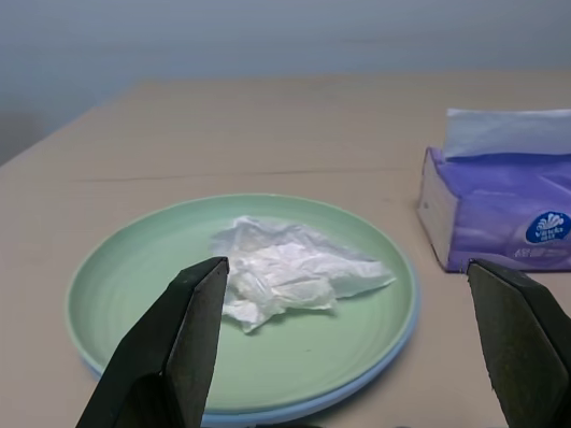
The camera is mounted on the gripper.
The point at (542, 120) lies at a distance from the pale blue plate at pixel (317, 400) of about 8.5 inches.
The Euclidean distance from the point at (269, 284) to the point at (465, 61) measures 45.1 inches.
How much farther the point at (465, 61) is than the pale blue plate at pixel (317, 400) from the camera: 38.5 inches.
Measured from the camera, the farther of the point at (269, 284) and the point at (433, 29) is the point at (433, 29).
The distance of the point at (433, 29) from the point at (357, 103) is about 21.9 inches.
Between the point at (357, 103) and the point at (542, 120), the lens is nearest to the point at (542, 120).
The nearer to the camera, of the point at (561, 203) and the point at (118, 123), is the point at (561, 203).
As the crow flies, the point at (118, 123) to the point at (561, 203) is 25.3 inches.
